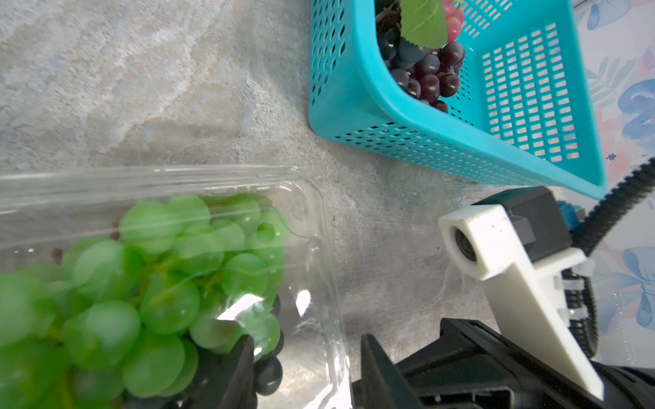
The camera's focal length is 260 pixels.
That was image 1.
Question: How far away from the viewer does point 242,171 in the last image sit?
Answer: I'd say 0.177 m.

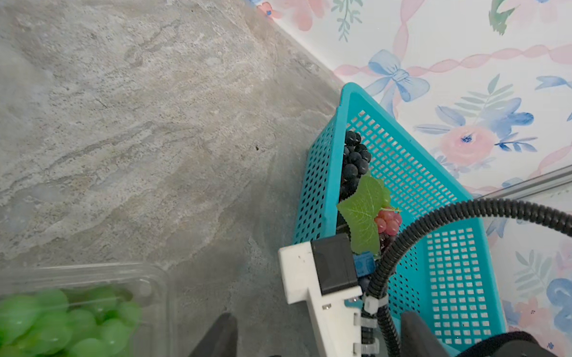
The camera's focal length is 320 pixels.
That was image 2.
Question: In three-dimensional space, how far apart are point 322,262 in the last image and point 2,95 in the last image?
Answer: It's about 0.267 m.

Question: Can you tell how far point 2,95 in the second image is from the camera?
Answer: 0.265 m from the camera.

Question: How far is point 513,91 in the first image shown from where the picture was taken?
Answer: Depth: 0.356 m.

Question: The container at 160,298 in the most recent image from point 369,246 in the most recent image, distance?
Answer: Just about 0.189 m.

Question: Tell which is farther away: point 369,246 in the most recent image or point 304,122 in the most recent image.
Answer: Point 304,122 in the most recent image is further.

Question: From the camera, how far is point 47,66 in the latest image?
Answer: Maybe 0.289 m.

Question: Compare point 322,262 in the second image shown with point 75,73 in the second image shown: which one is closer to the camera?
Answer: The closer one is point 322,262 in the second image shown.

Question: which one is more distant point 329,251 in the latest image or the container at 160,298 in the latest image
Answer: The container at 160,298 in the latest image is further away.

